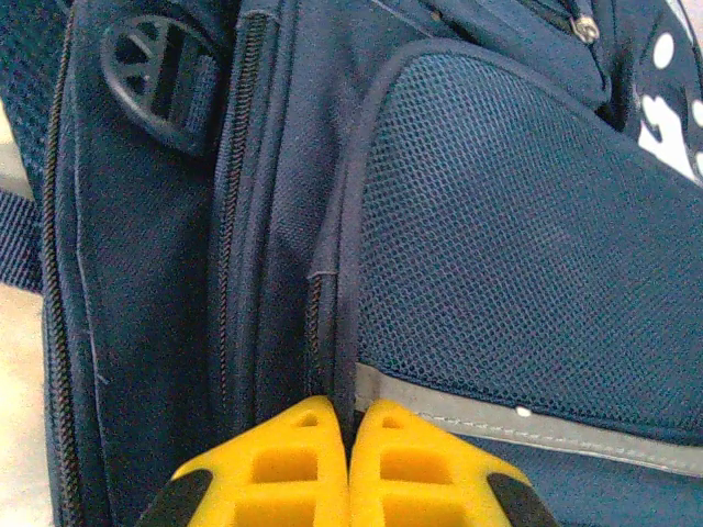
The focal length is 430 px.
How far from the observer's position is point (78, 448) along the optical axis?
9.6 cm

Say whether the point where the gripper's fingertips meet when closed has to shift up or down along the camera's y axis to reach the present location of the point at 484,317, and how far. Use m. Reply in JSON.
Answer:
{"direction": "up", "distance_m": 0.021}

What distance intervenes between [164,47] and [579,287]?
14.0cm

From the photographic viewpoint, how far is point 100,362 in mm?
100

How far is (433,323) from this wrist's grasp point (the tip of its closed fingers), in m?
0.03

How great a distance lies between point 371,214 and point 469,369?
1.86 inches

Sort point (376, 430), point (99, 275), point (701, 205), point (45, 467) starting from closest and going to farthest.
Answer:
point (376, 430), point (99, 275), point (45, 467), point (701, 205)

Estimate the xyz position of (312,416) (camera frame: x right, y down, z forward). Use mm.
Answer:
(-6, 29, 82)

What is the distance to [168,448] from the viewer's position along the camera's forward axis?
0.361ft

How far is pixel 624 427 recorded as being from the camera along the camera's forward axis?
0.428 feet

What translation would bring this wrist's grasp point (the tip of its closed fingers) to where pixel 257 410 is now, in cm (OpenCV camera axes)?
(-2.1, 0.0, 0.9)

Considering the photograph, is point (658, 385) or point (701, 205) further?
point (701, 205)

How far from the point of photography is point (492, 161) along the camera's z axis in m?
0.12

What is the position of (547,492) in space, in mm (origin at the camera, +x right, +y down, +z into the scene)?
(58, 64, 122)

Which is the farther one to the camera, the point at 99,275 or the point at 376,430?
the point at 99,275

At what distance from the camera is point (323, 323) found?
3.74 inches

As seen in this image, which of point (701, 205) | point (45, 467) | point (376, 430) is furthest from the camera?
point (701, 205)

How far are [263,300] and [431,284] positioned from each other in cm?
4.3

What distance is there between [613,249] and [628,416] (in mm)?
54

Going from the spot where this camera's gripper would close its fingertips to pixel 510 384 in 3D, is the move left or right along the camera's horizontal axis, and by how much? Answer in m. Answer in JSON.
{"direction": "right", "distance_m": 0.044}

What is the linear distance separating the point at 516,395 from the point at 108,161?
0.12 meters

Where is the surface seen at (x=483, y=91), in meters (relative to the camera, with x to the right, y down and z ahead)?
(0.041, -0.051, 0.126)

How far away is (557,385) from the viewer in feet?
0.40

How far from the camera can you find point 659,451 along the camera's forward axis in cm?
13.6

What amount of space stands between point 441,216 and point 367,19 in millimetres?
69

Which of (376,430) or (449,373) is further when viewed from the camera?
(449,373)

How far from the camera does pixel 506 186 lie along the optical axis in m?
0.13
